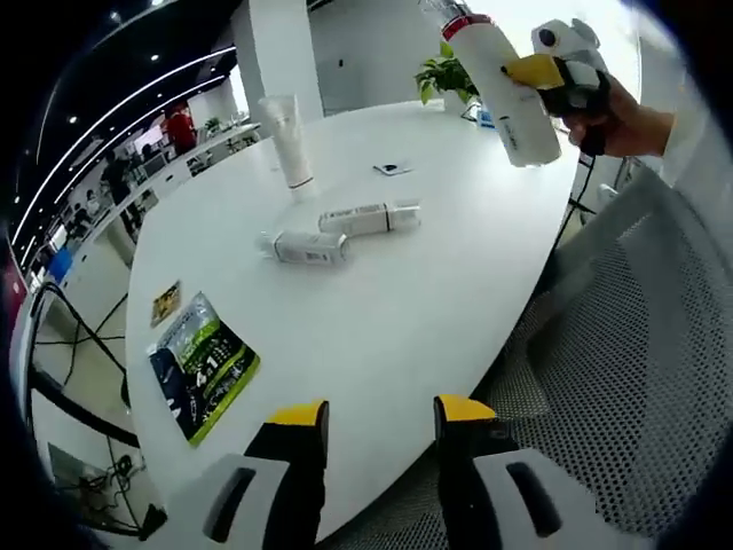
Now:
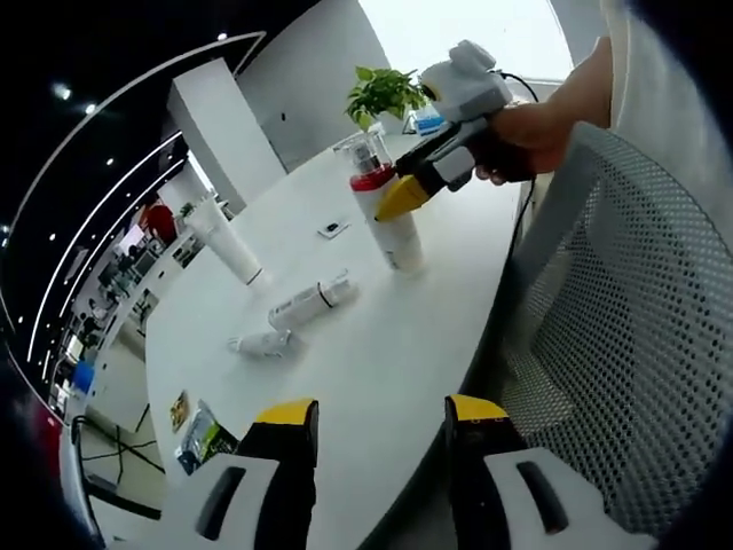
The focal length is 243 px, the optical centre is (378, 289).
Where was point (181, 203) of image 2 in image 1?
[208, 117]
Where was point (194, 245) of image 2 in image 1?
[209, 159]
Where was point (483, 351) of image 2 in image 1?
[531, 310]
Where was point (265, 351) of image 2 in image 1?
[308, 250]
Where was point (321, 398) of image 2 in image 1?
[370, 310]
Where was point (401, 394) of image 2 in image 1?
[460, 324]
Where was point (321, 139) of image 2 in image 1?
[369, 96]
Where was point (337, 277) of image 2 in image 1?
[406, 204]
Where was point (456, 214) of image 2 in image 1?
[514, 198]
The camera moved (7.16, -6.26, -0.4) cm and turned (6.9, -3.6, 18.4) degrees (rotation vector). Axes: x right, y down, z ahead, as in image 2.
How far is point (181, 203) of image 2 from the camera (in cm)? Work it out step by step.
Match in image 1: (208, 117)
Lens distortion: too large to triangulate
Depth by eye ≈ 386.0 cm
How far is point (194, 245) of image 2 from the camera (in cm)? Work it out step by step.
Match in image 1: (209, 159)
Lens distortion: too large to triangulate
Depth by eye ≈ 277.3 cm
